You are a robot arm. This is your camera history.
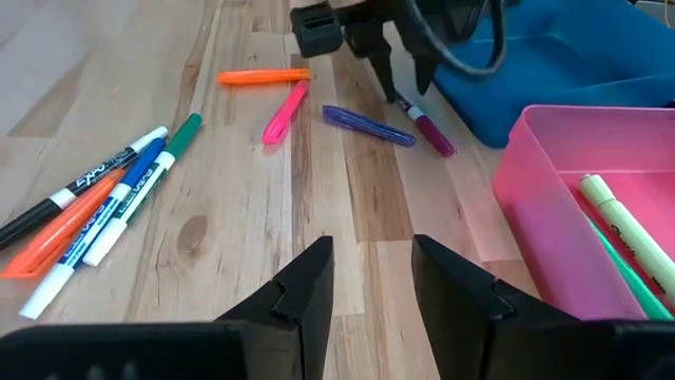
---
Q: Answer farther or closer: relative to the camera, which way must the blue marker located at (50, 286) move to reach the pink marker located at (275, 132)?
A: farther
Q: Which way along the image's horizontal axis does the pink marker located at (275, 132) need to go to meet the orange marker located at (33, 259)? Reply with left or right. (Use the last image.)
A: left
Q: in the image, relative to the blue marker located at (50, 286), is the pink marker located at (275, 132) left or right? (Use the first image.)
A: right
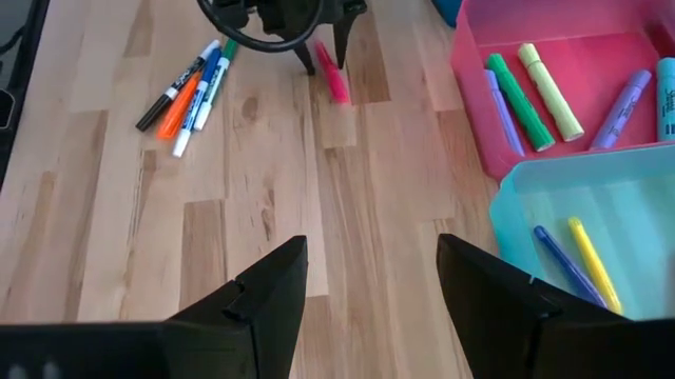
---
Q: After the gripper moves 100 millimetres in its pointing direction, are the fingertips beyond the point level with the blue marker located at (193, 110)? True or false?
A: false
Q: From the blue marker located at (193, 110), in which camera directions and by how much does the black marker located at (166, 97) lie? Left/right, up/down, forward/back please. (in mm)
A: left: 31, up: 15 and forward: 5
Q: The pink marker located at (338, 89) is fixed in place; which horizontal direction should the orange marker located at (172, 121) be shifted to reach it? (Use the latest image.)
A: right
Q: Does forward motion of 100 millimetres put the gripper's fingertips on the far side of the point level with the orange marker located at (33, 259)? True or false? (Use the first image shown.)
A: true
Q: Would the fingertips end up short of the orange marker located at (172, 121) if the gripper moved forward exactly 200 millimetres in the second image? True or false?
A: true
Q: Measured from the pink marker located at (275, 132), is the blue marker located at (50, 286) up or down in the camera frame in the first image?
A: down
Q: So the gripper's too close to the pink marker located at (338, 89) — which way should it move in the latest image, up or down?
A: down
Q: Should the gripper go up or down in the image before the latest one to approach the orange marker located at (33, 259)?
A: down
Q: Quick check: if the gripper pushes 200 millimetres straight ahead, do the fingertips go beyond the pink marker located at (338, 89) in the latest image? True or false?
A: false
